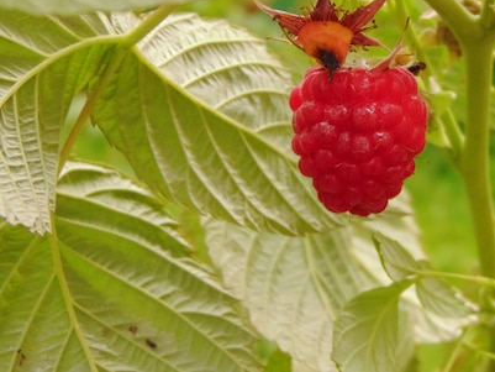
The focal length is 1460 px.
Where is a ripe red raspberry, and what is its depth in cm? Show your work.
Position in the image: (357, 135)
Opposite edges: (354, 214), (361, 68)
Span in pixels = √((361 − 354)² + (214 − 68)²) = 146 px
Real span ≈ 2.0 cm
Depth = focal length × real span ÷ span in pixels = 1460 × 2.0 ÷ 146 = 20.0 cm
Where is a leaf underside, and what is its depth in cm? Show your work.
Position in the image: (211, 126)
Opposite edges: (115, 20), (310, 230)
Span in pixels = √((310 − 115)² + (230 − 20)²) = 287 px
Real span ≈ 4.6 cm
Depth = focal length × real span ÷ span in pixels = 1460 × 4.6 ÷ 287 = 23.4 cm
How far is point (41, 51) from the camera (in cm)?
21.7
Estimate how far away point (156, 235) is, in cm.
23.8
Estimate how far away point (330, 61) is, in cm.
20.1
